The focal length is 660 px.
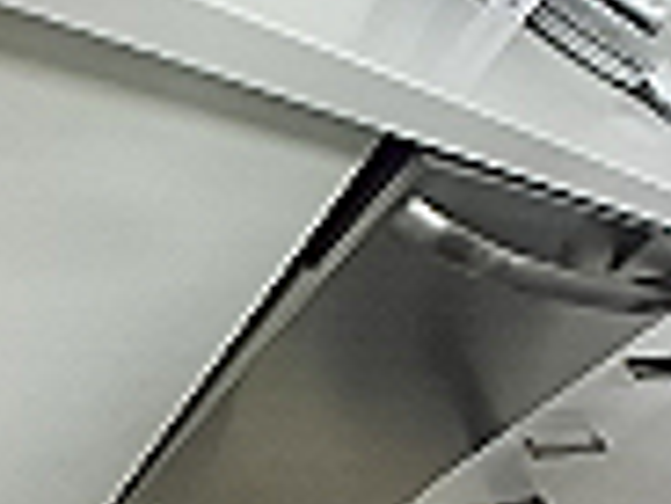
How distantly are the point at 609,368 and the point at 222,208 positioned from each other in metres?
0.813

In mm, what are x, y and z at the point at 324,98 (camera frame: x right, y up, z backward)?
(-8, 94, -410)

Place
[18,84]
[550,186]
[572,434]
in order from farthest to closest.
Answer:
[572,434] > [550,186] > [18,84]

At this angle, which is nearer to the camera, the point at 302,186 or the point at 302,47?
the point at 302,47

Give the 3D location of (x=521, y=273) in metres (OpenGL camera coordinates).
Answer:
(0.160, -0.019, -0.607)

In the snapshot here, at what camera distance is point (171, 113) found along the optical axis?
1.331 ft

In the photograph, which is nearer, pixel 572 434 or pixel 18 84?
pixel 18 84

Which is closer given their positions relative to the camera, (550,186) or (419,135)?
(419,135)

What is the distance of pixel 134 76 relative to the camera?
37.5 centimetres

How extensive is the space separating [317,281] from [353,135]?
0.483 ft

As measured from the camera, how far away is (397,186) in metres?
0.523

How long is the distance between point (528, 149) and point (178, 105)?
0.914 feet

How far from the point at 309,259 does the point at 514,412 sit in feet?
2.045

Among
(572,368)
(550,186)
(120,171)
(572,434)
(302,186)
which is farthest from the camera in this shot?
(572,434)

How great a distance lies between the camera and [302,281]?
0.577 metres

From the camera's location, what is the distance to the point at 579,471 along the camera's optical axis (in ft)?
4.829

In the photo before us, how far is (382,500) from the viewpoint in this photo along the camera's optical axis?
3.822ft

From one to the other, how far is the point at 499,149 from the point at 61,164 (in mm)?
318

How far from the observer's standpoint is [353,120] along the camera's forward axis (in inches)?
18.86

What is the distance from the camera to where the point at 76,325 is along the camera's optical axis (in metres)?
0.521

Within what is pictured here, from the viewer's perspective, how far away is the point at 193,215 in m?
0.481

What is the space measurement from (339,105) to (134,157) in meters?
0.135

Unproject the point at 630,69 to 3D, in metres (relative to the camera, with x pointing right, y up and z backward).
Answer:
(0.470, 0.295, -1.145)
